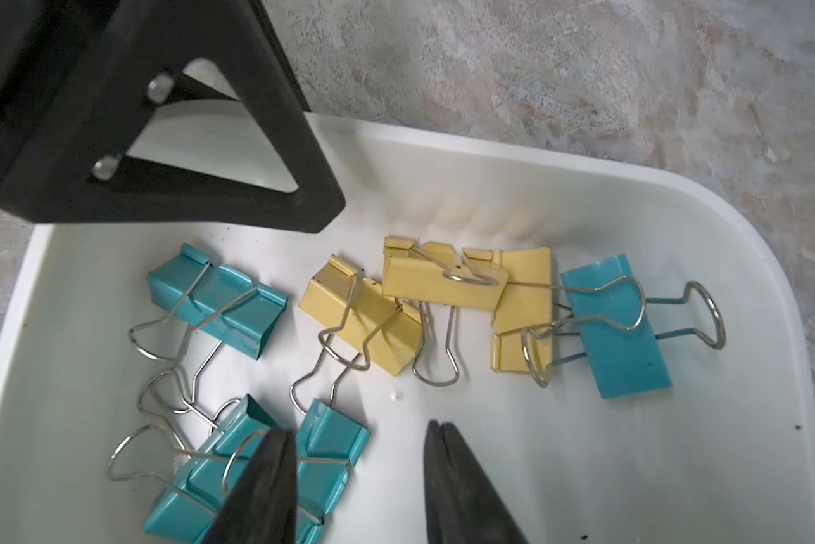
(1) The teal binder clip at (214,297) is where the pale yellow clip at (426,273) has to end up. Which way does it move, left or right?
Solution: Left.
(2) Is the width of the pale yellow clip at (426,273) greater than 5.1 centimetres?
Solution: No.
